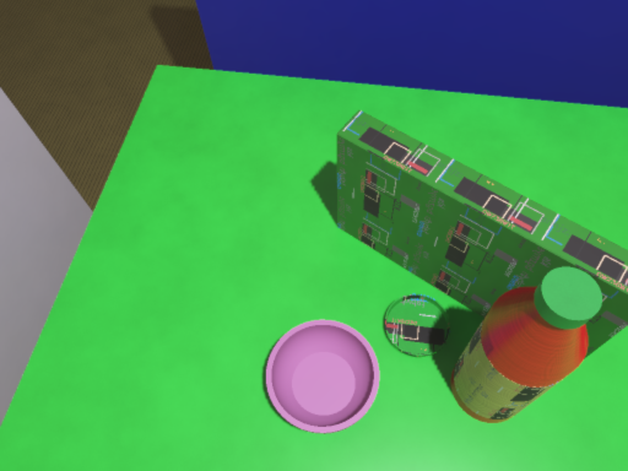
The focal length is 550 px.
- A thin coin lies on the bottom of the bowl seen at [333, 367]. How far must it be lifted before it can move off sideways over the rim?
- about 1.1 inches
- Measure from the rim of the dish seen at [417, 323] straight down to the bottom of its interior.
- about 0.3 inches
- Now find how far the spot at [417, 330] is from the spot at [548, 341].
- about 6.9 inches
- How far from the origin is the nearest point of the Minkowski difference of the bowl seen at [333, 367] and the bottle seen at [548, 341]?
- about 2.4 inches
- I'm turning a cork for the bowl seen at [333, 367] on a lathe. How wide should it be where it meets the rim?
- about 3.1 inches
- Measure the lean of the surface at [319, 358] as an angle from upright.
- about 88°
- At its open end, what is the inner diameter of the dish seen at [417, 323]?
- about 2.1 inches
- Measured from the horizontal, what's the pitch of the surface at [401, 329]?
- about 0°
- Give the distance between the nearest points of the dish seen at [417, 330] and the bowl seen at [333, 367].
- about 1.1 inches
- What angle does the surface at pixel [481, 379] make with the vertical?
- about 0°
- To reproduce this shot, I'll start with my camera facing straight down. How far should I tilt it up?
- about 30°
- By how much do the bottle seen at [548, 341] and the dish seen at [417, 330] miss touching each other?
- about 0.6 inches
